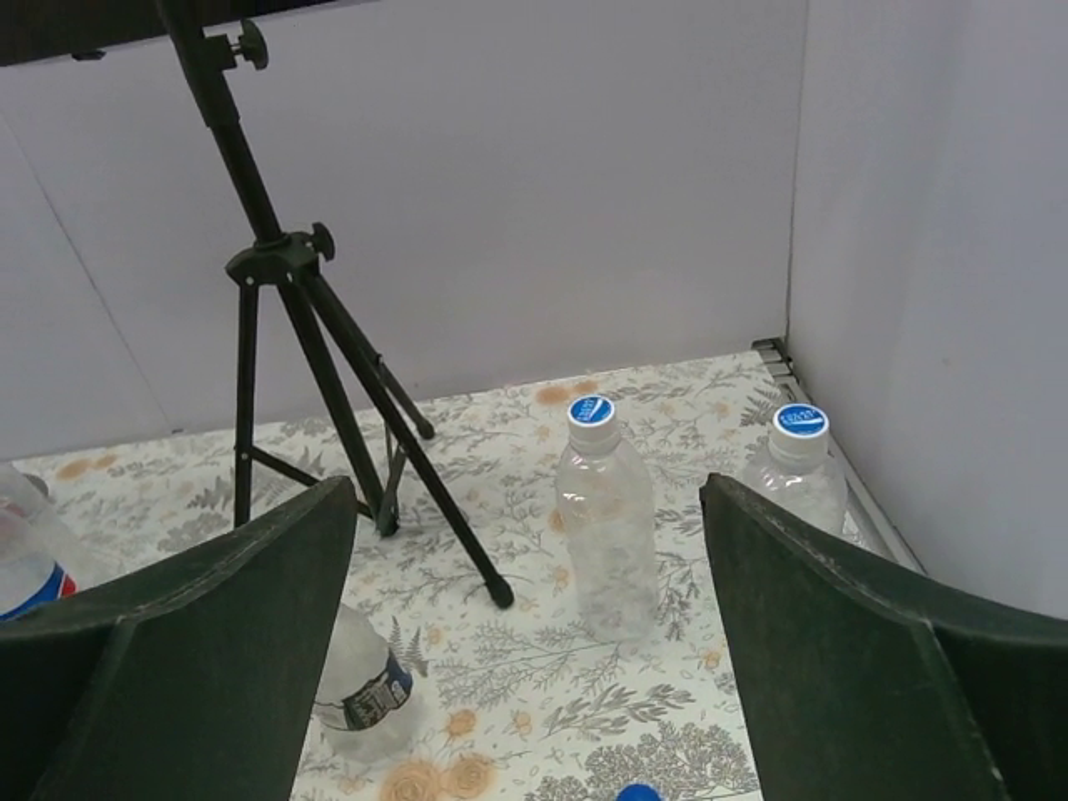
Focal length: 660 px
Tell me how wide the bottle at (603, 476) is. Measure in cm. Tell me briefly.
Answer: A gripper closing on the bottle at (603, 476) needs an opening of about 5.8 cm.
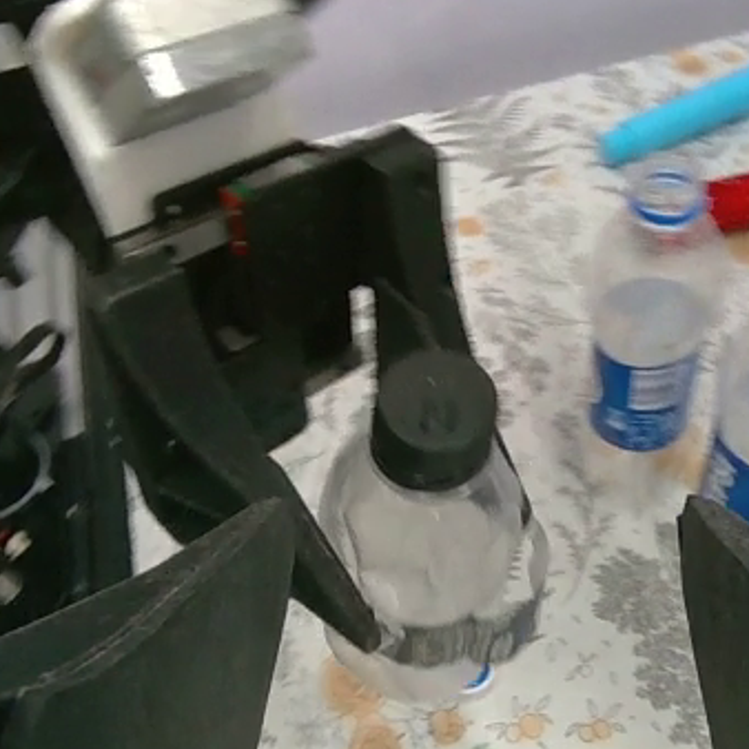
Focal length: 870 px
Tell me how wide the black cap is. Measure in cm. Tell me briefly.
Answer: A gripper closing on the black cap needs an opening of about 2.7 cm.
